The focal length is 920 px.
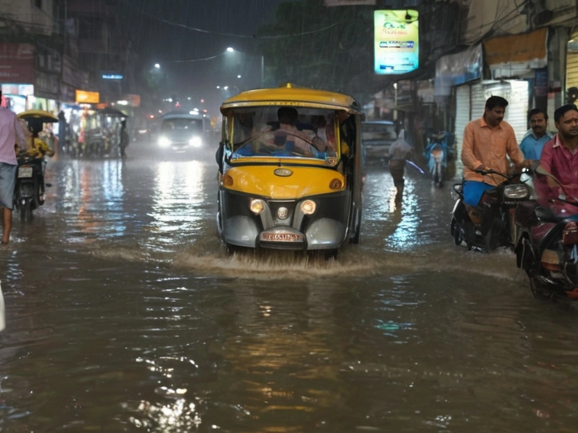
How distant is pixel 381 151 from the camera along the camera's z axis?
33.9 metres

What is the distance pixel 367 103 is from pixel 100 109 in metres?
16.7

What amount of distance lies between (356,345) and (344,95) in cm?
539

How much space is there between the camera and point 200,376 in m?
5.42

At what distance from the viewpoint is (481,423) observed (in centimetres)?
458

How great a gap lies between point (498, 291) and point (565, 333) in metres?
1.82

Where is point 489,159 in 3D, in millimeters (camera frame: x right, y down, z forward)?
(2187, -624, 10082)

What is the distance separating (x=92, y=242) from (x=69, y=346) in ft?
19.0

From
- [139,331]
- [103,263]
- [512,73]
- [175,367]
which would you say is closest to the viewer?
[175,367]

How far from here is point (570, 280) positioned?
7.34 m

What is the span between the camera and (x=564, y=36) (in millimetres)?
17107

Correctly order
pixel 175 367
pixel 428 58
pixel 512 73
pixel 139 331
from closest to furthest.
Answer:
pixel 175 367, pixel 139 331, pixel 512 73, pixel 428 58

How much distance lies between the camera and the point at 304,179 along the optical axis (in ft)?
32.0

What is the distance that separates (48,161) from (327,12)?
21558 mm

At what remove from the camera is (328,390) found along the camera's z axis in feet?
16.8

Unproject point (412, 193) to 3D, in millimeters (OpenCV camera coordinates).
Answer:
(2899, -539, 21586)

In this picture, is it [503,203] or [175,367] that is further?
[503,203]

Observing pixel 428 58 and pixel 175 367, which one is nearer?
pixel 175 367

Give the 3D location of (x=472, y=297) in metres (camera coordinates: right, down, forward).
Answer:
(1.64, 0.73, 8.24)

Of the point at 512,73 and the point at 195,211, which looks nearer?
the point at 195,211

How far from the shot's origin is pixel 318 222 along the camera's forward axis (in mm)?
9640

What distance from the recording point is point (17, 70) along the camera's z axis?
117 ft

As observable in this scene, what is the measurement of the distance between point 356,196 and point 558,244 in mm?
3745
